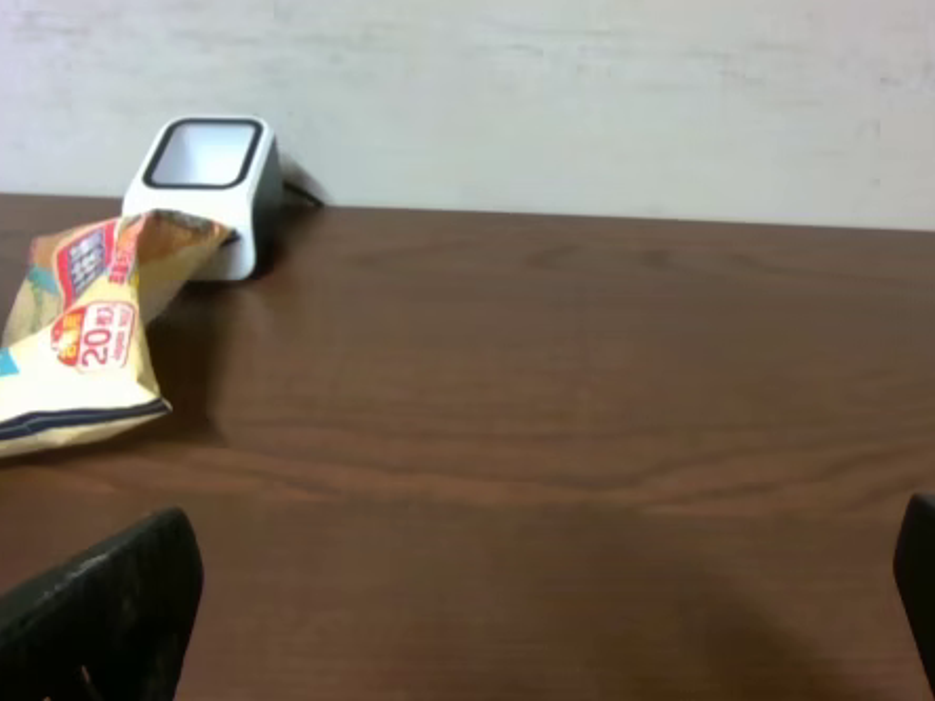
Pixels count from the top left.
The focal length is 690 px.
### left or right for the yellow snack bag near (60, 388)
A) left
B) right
A

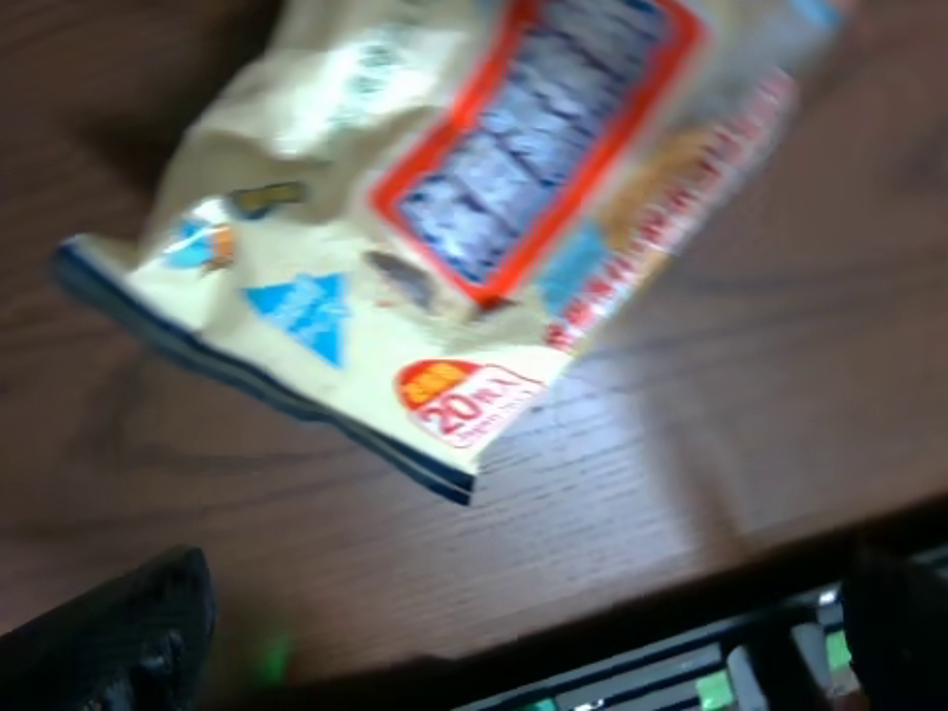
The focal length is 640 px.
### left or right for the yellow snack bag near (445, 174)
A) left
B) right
A

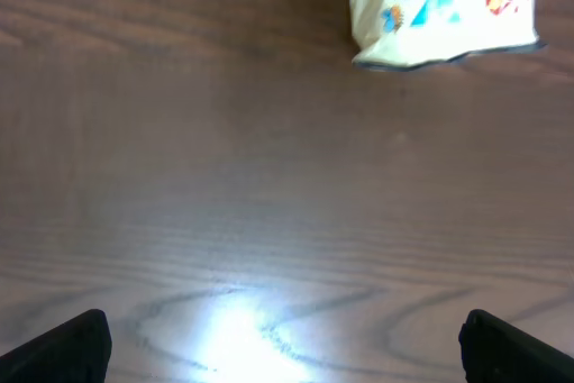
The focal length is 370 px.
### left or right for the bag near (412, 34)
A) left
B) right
B

